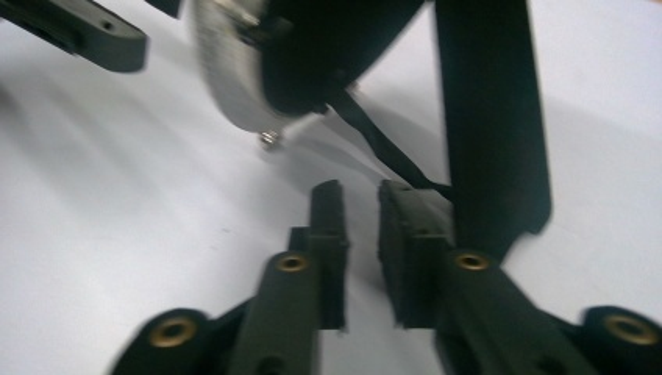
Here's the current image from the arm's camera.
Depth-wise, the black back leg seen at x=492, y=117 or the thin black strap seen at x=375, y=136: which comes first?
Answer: The black back leg
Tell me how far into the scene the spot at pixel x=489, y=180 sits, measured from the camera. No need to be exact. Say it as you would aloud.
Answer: One hundred thirteen millimetres
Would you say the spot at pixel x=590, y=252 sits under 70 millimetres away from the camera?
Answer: No
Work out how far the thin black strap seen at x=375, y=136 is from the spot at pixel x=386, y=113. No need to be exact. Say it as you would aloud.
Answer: Twenty-one millimetres
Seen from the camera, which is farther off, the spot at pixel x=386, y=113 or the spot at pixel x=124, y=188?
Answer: The spot at pixel x=386, y=113
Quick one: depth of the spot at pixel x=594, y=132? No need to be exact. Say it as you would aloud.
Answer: One hundred eighty-two millimetres
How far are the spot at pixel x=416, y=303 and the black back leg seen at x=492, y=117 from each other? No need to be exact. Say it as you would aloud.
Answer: Sixty-eight millimetres
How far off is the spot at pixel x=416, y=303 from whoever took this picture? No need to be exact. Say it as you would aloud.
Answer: Seventy-seven millimetres
